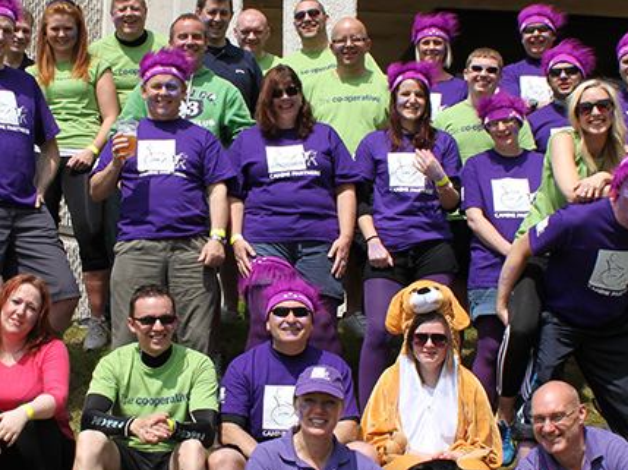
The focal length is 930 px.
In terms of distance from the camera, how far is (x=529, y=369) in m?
4.84

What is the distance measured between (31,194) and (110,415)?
1610 mm

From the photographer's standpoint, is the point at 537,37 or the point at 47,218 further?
the point at 537,37

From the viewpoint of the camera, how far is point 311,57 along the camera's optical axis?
682 cm

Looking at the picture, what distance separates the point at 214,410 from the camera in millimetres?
4418

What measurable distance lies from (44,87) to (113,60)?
531 millimetres

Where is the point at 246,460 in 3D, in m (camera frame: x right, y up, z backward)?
(-0.31, -1.05, -4.28)

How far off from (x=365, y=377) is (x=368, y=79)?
2207mm

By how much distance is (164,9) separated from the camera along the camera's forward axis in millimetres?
9712

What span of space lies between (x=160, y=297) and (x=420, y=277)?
5.32 ft

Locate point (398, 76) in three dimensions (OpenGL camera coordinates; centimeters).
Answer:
(51, 95, -571)

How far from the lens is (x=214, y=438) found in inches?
171

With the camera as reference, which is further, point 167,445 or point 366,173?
point 366,173

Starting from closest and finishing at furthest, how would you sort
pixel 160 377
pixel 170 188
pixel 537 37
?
pixel 160 377 → pixel 170 188 → pixel 537 37

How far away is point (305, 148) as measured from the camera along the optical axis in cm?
554

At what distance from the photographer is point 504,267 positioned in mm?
4945

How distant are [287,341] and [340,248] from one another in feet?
3.41

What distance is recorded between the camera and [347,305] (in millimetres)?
6915

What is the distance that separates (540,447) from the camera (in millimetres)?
4005

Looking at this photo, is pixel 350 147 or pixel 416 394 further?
pixel 350 147

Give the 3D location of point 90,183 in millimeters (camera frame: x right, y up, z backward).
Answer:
(-1371, 312, -5692)

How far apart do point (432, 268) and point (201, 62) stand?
7.28ft

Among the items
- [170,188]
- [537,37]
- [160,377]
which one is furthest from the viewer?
[537,37]
